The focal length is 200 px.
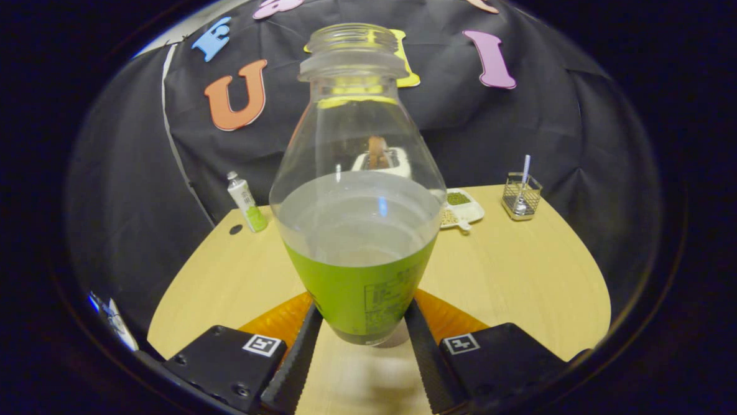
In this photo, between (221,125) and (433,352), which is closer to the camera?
(433,352)

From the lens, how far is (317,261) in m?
0.067

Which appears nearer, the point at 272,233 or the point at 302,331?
the point at 302,331

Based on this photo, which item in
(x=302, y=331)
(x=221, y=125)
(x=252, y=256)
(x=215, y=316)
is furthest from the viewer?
(x=221, y=125)

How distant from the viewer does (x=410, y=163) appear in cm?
6.6

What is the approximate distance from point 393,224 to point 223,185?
2.954 feet

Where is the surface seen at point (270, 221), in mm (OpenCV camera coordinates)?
(-306, 50, 572)

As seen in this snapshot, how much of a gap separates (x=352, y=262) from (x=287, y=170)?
4.3 cm

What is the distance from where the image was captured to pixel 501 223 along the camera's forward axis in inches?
16.37

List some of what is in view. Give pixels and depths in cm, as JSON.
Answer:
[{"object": "bottle", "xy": [359, 233], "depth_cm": 6.2}, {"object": "tabletop", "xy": [509, 269], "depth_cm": 29.5}]

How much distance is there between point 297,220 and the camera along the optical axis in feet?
0.208

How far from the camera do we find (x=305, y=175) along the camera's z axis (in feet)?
0.204

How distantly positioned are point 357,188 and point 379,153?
0.015m

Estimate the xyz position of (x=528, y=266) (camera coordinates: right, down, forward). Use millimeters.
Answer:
(321, 132, 286)

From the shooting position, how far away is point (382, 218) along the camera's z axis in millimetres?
62

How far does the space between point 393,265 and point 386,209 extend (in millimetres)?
23

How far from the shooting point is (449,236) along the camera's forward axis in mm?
412

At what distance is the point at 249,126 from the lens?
0.566 m
